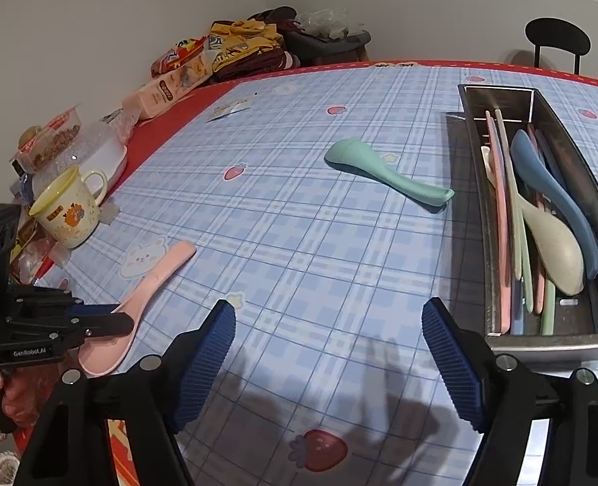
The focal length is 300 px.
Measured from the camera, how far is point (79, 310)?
20.0 cm

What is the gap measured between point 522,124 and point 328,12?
921 millimetres

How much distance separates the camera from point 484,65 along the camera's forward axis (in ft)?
1.250

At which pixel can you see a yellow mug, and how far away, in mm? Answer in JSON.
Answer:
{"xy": [68, 209], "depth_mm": 314}

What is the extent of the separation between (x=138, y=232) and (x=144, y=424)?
1.030 ft

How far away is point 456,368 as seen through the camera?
0.075m

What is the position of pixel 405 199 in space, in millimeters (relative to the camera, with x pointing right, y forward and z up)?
(85, 231, 35)

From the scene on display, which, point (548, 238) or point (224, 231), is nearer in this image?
point (548, 238)

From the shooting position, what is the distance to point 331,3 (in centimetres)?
96.8

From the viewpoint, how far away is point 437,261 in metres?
0.184

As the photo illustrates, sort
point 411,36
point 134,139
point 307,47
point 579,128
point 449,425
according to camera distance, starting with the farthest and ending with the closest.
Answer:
1. point 411,36
2. point 307,47
3. point 134,139
4. point 579,128
5. point 449,425

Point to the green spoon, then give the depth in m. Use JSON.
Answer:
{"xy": [383, 172], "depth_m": 0.247}

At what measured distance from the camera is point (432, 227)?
0.668 feet

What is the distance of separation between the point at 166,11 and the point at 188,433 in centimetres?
107.2

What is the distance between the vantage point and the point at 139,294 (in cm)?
23.7

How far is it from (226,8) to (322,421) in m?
1.279

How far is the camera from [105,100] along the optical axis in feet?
2.098

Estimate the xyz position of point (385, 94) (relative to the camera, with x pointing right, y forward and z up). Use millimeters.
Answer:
(118, 374, 206)

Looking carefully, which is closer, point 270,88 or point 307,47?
point 270,88
